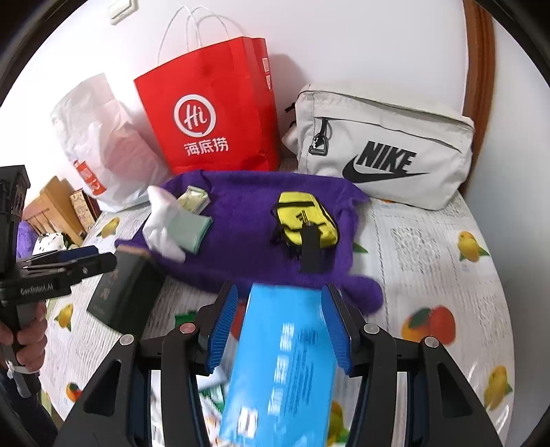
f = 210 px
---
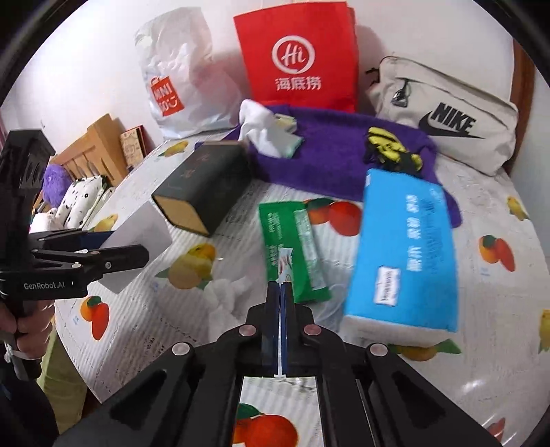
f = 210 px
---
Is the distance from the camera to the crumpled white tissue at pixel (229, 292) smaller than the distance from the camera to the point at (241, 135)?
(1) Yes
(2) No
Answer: 1
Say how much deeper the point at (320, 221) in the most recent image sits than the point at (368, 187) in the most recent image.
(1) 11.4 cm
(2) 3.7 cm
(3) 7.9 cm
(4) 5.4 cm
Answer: 4
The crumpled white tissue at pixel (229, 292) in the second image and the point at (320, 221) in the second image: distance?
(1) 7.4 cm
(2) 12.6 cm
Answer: 2
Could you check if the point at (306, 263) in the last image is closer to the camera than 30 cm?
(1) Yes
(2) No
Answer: 1
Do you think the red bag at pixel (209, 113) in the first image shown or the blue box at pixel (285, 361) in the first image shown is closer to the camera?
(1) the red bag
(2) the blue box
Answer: 2
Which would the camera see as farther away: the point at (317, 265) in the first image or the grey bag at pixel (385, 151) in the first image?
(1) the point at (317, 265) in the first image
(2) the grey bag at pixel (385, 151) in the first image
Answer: 2
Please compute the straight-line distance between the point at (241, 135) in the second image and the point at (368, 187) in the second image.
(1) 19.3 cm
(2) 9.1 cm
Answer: 1
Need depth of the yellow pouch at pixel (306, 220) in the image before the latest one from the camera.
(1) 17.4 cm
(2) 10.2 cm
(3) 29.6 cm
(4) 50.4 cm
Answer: 3
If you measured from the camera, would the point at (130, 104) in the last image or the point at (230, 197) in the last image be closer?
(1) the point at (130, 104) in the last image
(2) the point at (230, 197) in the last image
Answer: 2
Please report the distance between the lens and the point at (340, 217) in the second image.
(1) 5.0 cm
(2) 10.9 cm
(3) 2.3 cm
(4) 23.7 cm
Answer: 4
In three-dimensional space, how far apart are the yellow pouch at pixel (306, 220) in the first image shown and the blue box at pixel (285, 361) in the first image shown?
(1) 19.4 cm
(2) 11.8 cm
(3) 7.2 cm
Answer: 1
